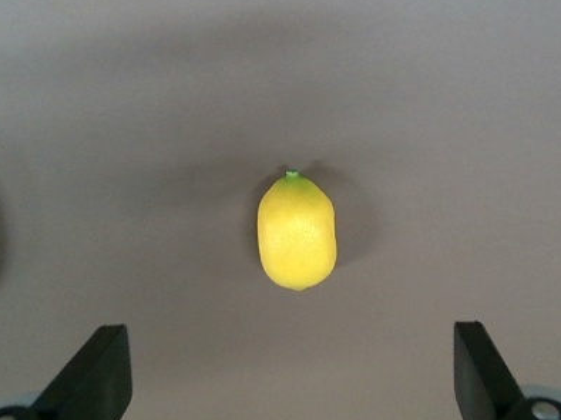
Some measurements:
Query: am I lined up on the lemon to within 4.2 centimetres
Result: Yes
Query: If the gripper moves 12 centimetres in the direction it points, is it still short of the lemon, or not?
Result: Yes
